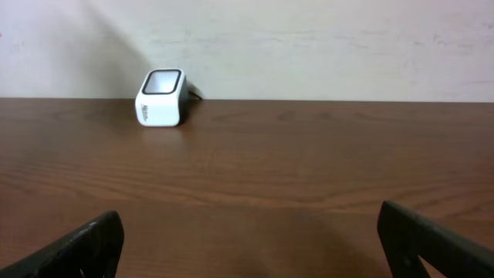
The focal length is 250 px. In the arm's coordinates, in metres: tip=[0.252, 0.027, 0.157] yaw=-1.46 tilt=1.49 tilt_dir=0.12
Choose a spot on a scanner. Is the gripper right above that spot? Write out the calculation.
Scanner: pixel (160, 98)
Where the gripper would land: below the image
Error right in the image ≈ -0.170 m
Error up in the image ≈ 0.390 m
Image right, in the arm's axes = (cos(yaw), sin(yaw)) = (cos(-1.46), sin(-1.46)) = (0.111, -0.994)
Image up, in the arm's axes = (-sin(yaw), cos(yaw)) = (0.994, 0.111)
Move = error right × image right + error up × image up = -0.170 × (0.111, -0.994) + 0.390 × (0.994, 0.111) = (0.369, 0.212) m
Goal = tip + move = (0.252, 0.027) + (0.369, 0.212) = (0.621, 0.239) m
Distance to move = √(0.369² + 0.212²) = 0.426 m
Lined up (within 0.02 m)? 0.426 ≥ 0.02, so no
